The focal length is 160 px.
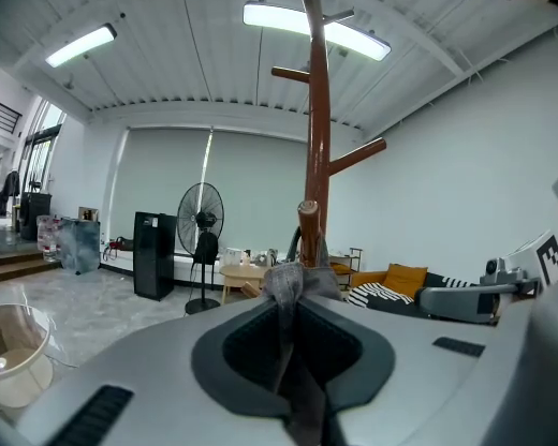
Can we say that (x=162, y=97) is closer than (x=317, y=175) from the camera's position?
No

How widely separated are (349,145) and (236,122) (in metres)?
2.006

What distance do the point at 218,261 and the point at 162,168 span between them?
70.47 inches

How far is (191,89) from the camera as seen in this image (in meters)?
1.840

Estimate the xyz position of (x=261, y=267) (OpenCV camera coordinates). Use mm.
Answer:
(-258, 647, 2303)

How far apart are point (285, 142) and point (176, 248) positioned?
2.529 m

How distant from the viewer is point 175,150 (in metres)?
2.337

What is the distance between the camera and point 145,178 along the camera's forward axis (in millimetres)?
2246

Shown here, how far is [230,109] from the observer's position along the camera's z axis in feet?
7.327

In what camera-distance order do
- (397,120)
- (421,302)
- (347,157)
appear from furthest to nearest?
(397,120), (347,157), (421,302)

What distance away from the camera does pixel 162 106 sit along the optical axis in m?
2.044

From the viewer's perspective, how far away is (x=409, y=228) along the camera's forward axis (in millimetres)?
1817

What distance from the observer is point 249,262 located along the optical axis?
7.920 ft

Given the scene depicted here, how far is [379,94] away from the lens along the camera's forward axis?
160.3 cm

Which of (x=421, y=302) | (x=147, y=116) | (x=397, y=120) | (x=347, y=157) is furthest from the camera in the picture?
(x=147, y=116)

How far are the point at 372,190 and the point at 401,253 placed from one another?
120.4 centimetres

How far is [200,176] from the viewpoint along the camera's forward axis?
7.957 ft

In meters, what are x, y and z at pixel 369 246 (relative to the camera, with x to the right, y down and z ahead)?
(1.549, 0.406, 2.533)

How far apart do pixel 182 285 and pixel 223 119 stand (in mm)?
2679

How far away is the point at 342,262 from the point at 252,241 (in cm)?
148.8

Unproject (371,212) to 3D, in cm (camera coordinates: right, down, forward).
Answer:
(160.4, -17.0, 255.2)

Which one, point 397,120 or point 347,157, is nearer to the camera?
point 347,157

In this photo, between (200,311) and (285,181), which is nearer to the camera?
(200,311)
